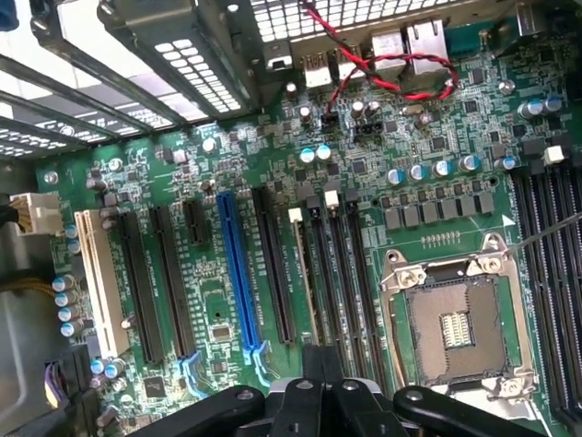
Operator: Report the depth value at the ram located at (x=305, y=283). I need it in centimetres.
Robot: Looking through the camera, the ram located at (x=305, y=283) is about 20.8 cm away.
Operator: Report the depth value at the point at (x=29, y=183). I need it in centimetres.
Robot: The range from the camera to the point at (x=29, y=183) is 22.0 cm.
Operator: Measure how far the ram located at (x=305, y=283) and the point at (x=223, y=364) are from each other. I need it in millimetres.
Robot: Measured point to point, the ram located at (x=305, y=283) and the point at (x=223, y=364) are 71 mm apart.
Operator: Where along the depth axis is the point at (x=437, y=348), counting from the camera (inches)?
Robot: The camera sees the point at (x=437, y=348) at a depth of 8.1 in.
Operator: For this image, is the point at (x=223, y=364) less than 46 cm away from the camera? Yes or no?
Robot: Yes.
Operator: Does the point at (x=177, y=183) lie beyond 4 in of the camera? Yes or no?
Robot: Yes.
